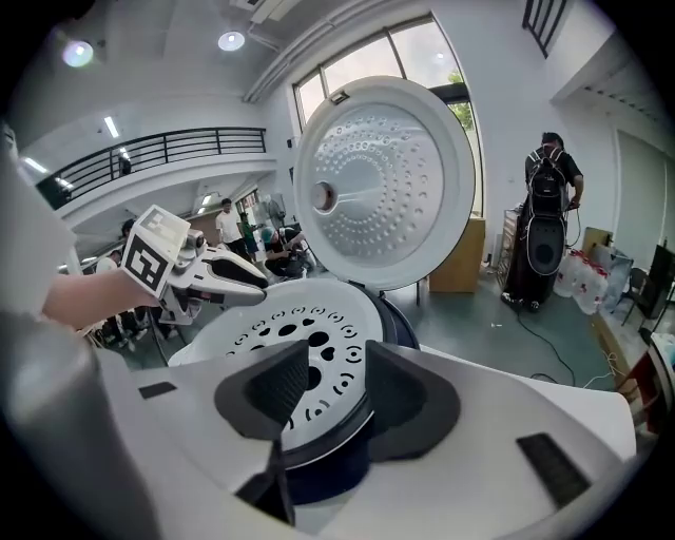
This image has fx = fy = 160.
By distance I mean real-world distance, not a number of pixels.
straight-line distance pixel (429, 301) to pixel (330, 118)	1782 mm
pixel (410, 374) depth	64 mm
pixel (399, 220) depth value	168 mm
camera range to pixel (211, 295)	167 mm
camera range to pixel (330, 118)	174 mm
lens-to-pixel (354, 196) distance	200 mm
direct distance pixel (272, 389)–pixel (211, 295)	161 mm
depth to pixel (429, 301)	1533 mm
